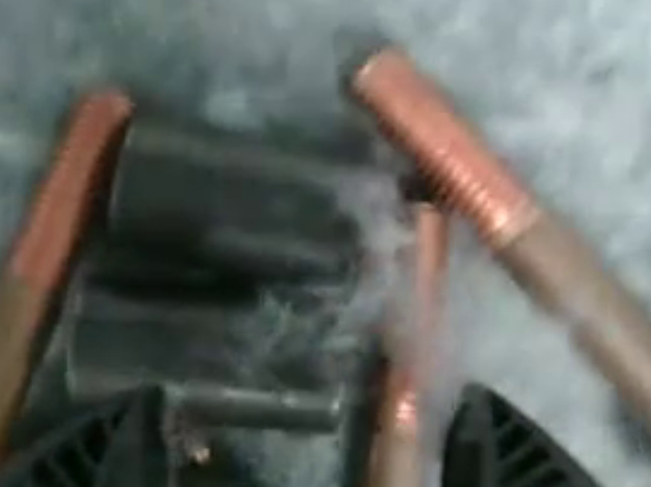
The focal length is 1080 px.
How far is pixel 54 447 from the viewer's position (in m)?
0.11

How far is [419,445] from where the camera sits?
0.452 ft

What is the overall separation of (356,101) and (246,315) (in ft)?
0.11

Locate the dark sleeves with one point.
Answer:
(219, 207)

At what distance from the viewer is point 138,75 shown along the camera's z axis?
14.3 cm

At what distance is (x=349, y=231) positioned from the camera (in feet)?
0.43

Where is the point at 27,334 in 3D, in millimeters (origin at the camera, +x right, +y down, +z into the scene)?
(-38, 12, 136)

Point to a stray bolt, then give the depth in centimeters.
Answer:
(572, 293), 13.6 centimeters

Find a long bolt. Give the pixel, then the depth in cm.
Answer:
(3, 327), 13.5 cm

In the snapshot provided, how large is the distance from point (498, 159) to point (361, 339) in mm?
29

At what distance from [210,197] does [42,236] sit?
2.4 cm

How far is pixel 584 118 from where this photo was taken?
144 mm

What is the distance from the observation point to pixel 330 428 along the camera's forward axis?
0.13 metres

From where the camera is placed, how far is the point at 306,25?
0.470 ft

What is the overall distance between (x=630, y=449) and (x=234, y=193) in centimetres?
6.2

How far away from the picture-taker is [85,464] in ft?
0.36

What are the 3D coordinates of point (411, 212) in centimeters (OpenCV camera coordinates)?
(1.1, -0.4, 13.9)
